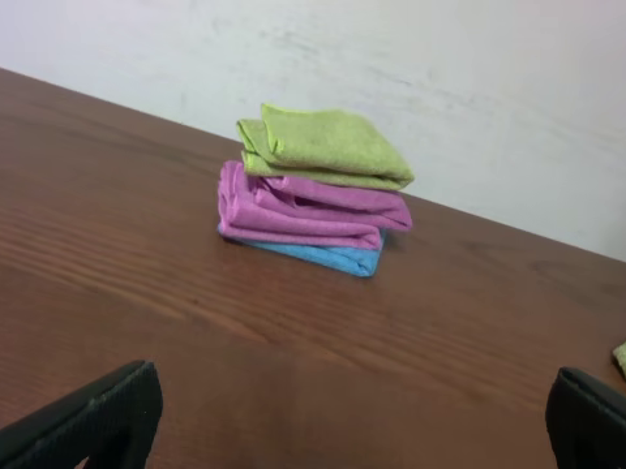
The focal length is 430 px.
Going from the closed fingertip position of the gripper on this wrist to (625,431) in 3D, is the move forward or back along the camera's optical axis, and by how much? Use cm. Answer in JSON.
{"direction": "back", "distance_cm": 3.0}

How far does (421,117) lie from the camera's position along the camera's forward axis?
0.588 metres

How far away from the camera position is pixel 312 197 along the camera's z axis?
377mm

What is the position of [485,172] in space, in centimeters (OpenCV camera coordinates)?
(25.7, -9.2, 60.8)

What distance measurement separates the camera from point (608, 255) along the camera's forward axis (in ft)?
2.086

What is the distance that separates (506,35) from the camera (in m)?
0.525

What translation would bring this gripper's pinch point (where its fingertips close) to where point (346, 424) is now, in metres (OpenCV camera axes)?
(0.014, 0.089, 0.178)

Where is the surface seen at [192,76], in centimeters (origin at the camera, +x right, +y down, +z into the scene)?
(-16.8, -22.3, 61.3)

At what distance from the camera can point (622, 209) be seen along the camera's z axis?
0.598 m

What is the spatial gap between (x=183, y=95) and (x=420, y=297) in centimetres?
44.9

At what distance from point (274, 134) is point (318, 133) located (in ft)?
0.176

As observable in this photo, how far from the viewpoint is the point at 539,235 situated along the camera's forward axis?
0.638 metres

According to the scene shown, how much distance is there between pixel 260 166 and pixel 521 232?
0.425 metres

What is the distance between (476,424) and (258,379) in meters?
0.159

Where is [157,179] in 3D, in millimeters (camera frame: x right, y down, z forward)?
(-168, -60, 476)

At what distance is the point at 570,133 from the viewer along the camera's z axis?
22.18 inches

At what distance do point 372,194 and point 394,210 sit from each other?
0.029 metres

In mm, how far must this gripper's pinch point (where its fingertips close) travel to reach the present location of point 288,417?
192

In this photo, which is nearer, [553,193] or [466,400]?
[466,400]

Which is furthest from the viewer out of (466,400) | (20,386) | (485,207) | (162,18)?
(485,207)

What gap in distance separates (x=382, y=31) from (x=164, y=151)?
1.042ft

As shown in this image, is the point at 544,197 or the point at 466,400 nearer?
the point at 466,400

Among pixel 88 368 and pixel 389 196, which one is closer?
pixel 88 368

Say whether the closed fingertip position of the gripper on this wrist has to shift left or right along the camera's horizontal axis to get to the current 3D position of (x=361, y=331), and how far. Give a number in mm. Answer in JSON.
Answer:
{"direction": "right", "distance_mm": 33}

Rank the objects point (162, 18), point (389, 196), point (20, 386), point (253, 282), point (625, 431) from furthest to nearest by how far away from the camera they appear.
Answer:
point (162, 18) → point (389, 196) → point (253, 282) → point (20, 386) → point (625, 431)

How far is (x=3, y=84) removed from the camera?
583mm

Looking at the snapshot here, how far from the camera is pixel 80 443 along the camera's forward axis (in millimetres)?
73
